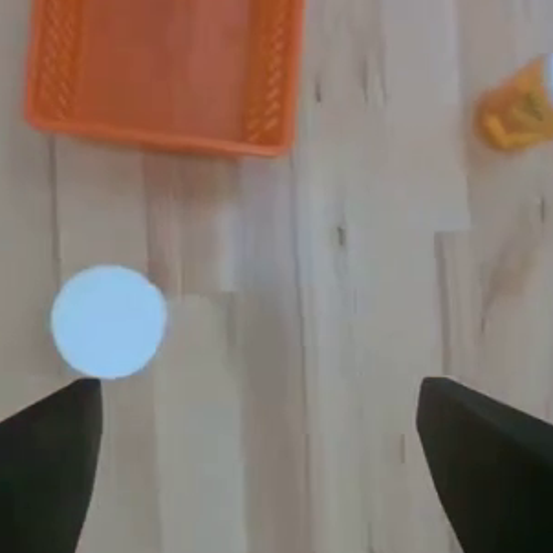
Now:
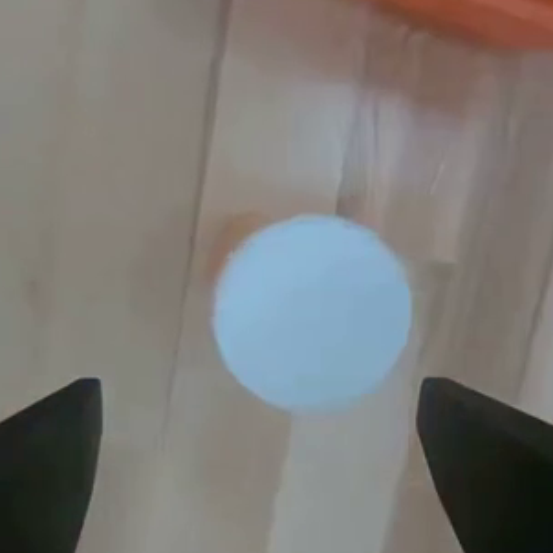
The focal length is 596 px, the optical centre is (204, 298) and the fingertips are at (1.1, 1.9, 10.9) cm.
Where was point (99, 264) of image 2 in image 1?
[0, 337]
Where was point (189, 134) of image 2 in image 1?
[44, 243]
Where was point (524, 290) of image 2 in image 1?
[286, 299]
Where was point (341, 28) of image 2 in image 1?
[125, 167]
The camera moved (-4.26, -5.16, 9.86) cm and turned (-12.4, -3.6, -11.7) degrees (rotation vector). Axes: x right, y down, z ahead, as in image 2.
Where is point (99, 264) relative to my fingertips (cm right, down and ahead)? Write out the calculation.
Same point in image 1: (0, 337)
Lens distortion: small
Corrected for the turn = (0, 337) rotated by (12.4, 3.6, 11.7) degrees = (47, 170)
Disparity in y = 170 - 264 = -94 px
Pixels from centre = 170 - 298 = -128 px
Depth = (focal length * move down - pixels from centre * move ahead) / disparity = (596 * (-5.16) - (-128) * 9.86) / (-94) = (-3075.36 - (-1262.08)) / (-94) = -1813.28 / (-94) = 19.3 cm
Right of the camera = (x - centre x) * depth / focal length = (99 - 204) * 19.3 / 596 = -3.4 cm
Down from the camera = (y - centre y) * depth / focal length = (264 - 298) * 19.3 / 596 = -1.1 cm
Offset = (right, down, depth) - fingertips = (-3.4, -1.1, 19.3) - (1.1, 1.9, 10.9) = (-4.5, -3.0, 8.4) cm
Would the fingertips close on that exact spot? no
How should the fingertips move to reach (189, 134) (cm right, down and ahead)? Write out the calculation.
Same point in image 1: (44, 243)
Lens distortion: small
Corrected for the turn = (44, 243) rotated by (12.4, 3.6, 11.7) degrees = (105, 81)
Disparity in x = 105 - 189 = -84 px
Pixels from centre = 105 - 204 = -99 px
Depth = (focal length * move right - pixels from centre * move ahead) / disparity = (596 * (-4.26) - (-99) * 9.86) / (-84) = (-2538.96 - (-976.14)) / (-84) = -1562.82 / (-84) = 18.6 cm
Right of the camera = (x - centre x) * depth / focal length = (189 - 204) * 18.6 / 596 = -0.5 cm
Down from the camera = (y - centre y) * depth / focal length = (134 - 298) * 18.6 / 596 = -5.1 cm
Offset = (right, down, depth) - fingertips = (-0.5, -5.1, 18.6) - (1.1, 1.9, 10.9) = (-1.6, -7.0, 7.7) cm
Would the fingertips close on that exact spot? no
